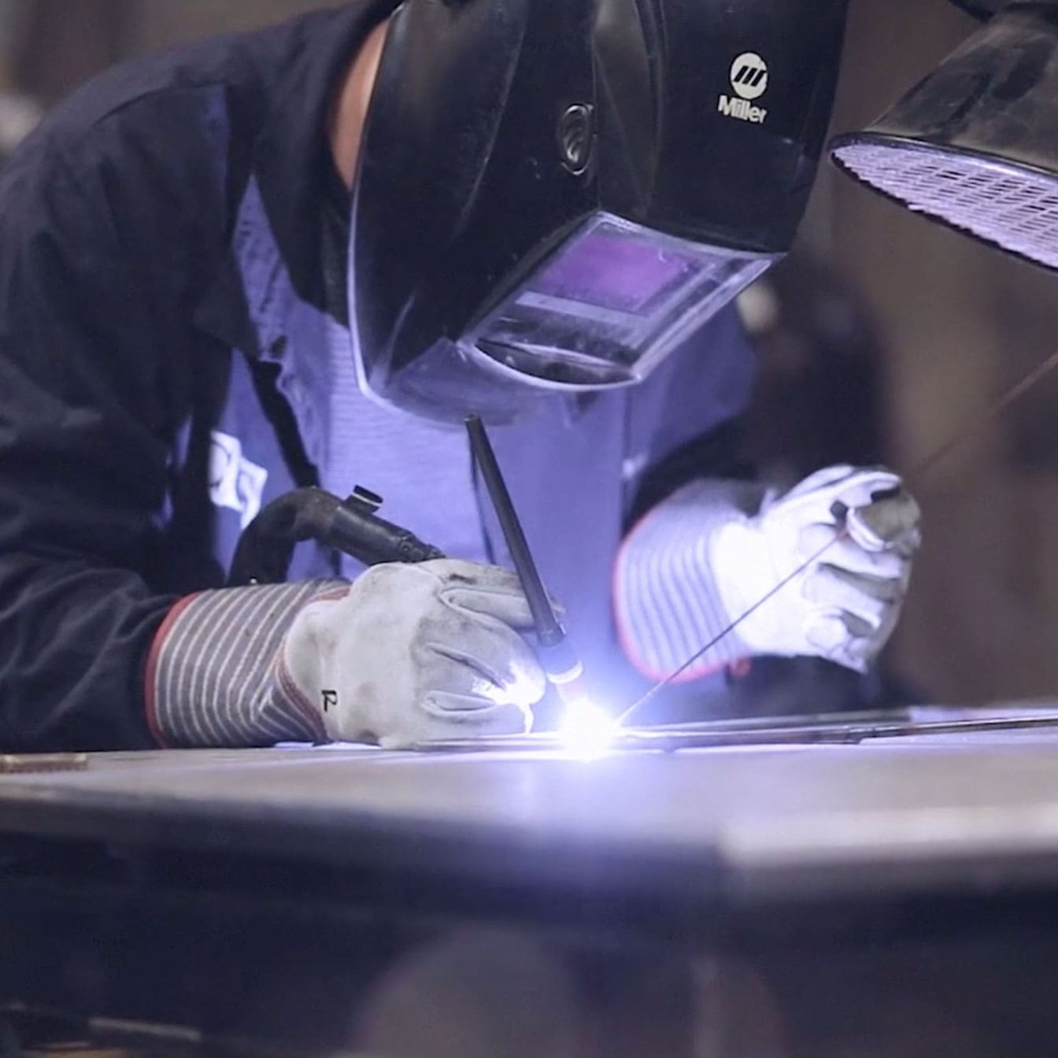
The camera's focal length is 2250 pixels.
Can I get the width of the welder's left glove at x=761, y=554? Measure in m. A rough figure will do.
0.1m
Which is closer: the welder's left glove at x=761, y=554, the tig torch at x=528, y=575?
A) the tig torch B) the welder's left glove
A
